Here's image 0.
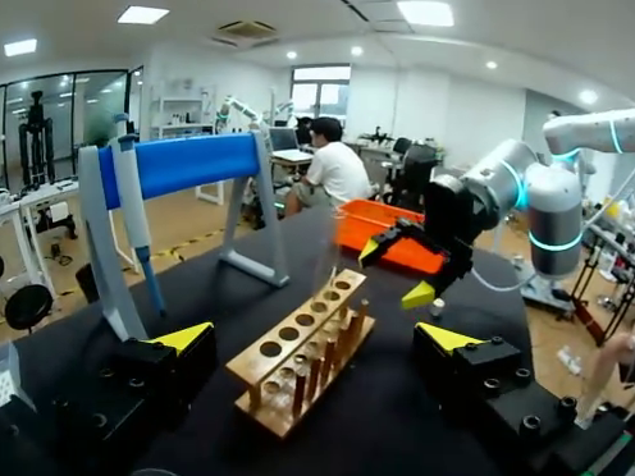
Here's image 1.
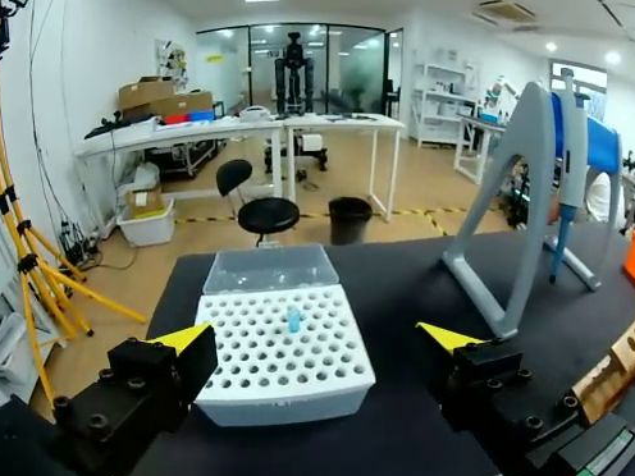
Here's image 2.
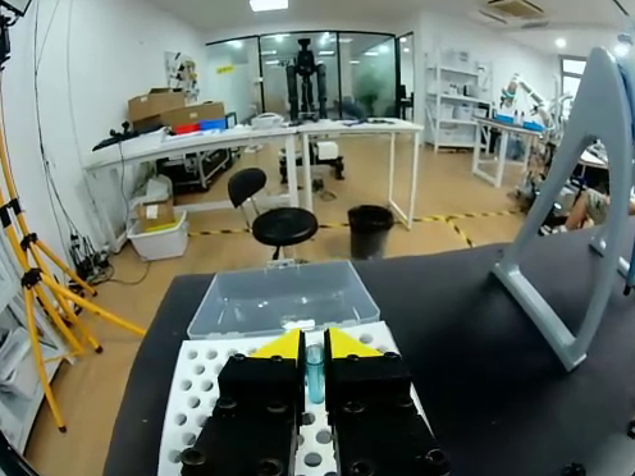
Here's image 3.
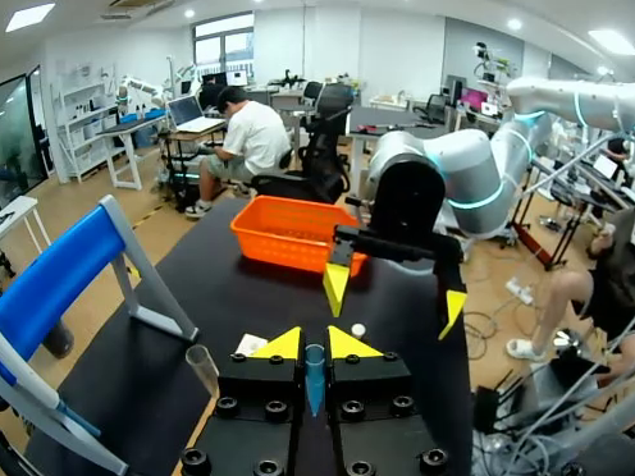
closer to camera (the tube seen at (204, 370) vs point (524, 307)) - The tube seen at (204, 370)
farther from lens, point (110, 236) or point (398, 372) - Point (110, 236)
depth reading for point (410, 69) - 4.06 m
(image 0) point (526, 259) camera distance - 2.55 m
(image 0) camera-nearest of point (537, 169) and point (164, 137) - Point (537, 169)
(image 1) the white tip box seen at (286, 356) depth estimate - 0.18 m
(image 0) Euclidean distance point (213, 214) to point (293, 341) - 2.89 m
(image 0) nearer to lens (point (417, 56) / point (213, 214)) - Point (213, 214)
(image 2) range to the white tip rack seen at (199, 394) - 0.12 m
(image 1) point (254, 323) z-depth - 0.21 m
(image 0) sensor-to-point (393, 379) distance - 0.32 m
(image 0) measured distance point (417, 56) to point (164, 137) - 4.56 m
